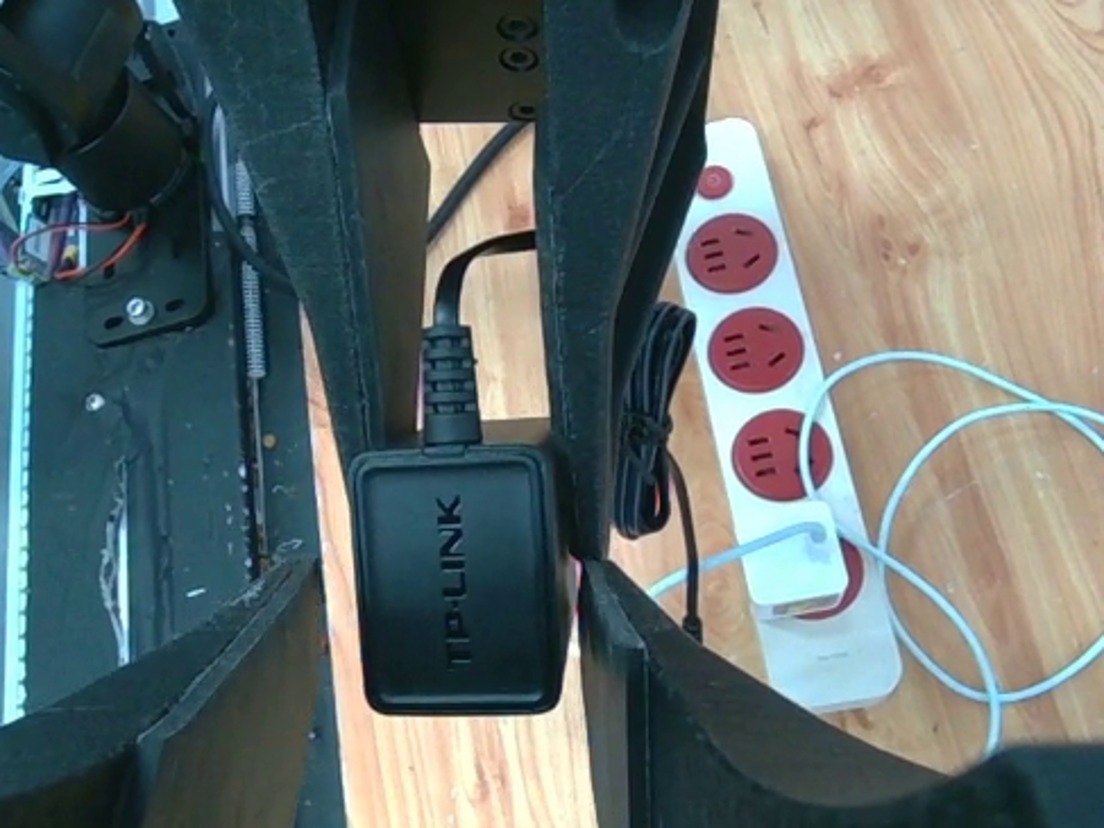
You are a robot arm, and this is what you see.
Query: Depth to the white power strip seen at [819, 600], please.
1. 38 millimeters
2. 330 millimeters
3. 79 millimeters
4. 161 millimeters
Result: 2
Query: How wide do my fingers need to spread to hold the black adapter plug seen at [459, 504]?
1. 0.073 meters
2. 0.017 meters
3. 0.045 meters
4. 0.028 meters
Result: 4
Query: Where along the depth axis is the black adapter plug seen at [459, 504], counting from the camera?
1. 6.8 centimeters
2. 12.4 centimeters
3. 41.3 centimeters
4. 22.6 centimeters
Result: 2
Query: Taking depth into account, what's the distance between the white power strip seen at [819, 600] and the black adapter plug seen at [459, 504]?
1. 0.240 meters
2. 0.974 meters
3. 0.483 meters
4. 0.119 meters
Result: 1
